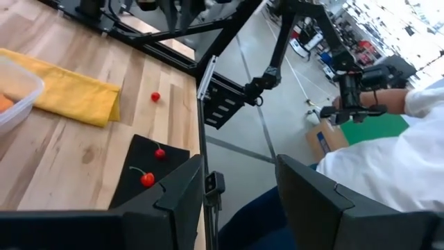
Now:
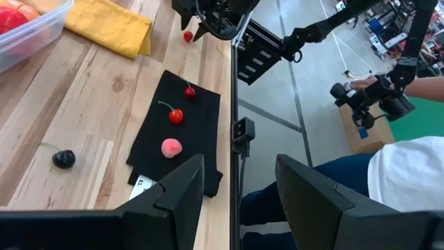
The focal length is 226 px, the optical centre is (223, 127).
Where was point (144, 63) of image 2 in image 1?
[114, 129]
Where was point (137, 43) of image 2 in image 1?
[107, 111]
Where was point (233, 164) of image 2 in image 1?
[207, 218]
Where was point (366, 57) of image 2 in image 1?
[323, 86]
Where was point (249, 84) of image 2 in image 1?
[217, 128]
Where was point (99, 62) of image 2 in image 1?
[68, 135]
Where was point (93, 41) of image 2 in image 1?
[62, 115]
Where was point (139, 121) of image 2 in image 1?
[112, 190]
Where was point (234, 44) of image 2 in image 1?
[200, 97]
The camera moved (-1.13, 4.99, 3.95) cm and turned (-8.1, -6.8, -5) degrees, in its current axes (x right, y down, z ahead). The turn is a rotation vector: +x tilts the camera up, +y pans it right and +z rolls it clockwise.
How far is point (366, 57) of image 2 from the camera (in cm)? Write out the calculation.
Same point in image 1: (323, 86)
Lens distortion: small
With the camera's turn undone = (323, 86) rotated by (8.1, 6.8, 5) degrees = (366, 59)
Disparity in y = 59 − 57 = 2 px, too small to triangulate
Depth ≈ 497.2 cm
